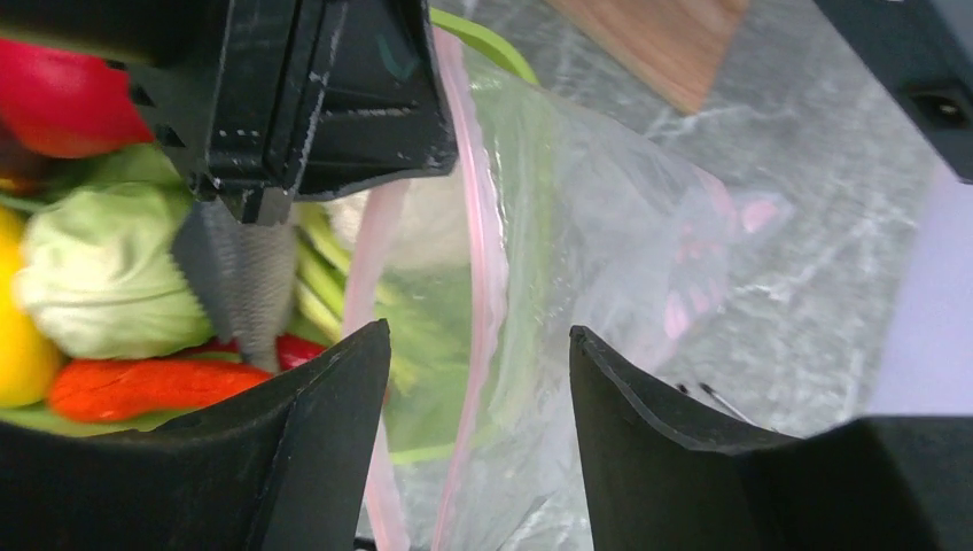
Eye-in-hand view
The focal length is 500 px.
In the gripper's forward direction, the gap from the tips to the yellow fruit seen at (31,358) measures 5.2 centimetres.
Relative to the end effector, the yellow fruit seen at (31,358) falls on the left.
Right now, the pale green cabbage is 20.0 centimetres from the gripper tips.
To be level with the grey fish seen at (234,257), the gripper must still advance 9.5 centimetres.
With the gripper as reference, the grey fish seen at (234,257) sits to the left.
